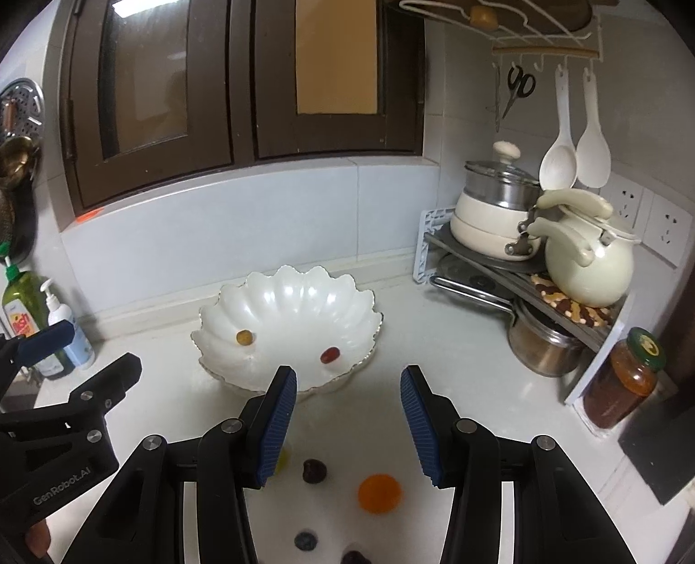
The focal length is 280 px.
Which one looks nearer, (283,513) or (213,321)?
(283,513)

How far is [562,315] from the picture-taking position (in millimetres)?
300

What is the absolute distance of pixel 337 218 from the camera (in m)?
0.523

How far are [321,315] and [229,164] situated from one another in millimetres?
330

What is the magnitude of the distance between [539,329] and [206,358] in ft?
1.556

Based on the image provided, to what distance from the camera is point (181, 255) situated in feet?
1.454

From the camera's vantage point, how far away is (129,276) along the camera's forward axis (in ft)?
1.359

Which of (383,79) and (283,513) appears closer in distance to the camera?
(283,513)

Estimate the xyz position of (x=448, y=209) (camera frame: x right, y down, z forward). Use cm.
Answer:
(19.8, -14.5, 51.9)

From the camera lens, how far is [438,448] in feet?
0.220

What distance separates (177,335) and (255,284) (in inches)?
7.30

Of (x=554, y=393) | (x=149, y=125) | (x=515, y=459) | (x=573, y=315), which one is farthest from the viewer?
(x=149, y=125)

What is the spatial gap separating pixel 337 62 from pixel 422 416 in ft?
1.946

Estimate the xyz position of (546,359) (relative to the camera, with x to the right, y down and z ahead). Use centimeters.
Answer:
(31.3, 11.7, 34.8)

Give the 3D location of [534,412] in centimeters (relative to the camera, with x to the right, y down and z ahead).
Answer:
(27.4, 18.7, 31.0)

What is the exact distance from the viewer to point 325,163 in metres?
0.482

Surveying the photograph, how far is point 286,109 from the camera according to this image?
0.440 meters

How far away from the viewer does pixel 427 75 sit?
18.39 inches

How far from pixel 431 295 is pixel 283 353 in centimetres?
32.1

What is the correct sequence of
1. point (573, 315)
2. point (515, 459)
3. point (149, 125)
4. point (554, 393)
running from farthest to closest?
point (149, 125) → point (554, 393) → point (573, 315) → point (515, 459)

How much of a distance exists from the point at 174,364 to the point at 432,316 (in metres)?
0.469

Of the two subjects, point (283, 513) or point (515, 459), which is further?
point (283, 513)

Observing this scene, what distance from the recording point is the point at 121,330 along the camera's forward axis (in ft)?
1.440
